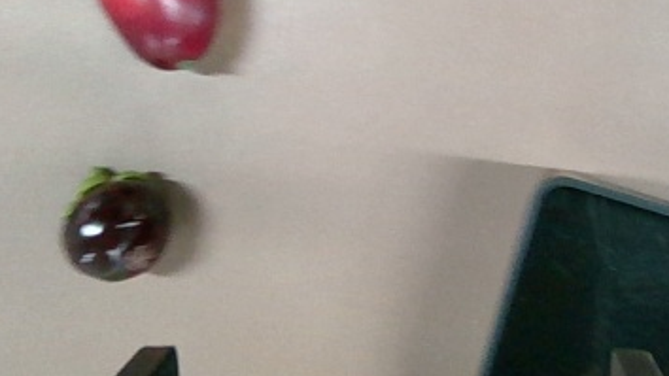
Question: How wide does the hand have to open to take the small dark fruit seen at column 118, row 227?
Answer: 0.057 m.

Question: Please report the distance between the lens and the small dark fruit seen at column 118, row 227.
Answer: 0.416 m.

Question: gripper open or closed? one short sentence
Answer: The gripper is open.

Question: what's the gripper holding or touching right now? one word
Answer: Nothing

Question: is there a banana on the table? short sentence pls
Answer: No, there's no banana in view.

